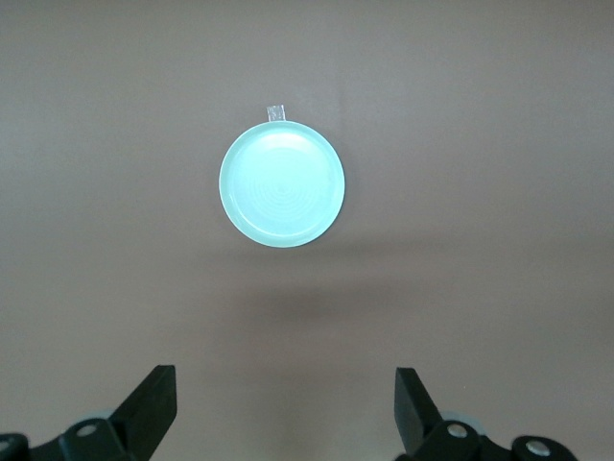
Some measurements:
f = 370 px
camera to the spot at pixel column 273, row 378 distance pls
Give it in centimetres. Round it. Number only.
62
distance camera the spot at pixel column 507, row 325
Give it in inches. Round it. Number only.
23
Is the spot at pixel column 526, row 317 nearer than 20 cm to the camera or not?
no
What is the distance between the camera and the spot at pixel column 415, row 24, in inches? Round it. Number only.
20
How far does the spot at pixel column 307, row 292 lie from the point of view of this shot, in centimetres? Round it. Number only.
59
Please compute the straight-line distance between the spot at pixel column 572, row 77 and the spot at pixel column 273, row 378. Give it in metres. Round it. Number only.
0.64
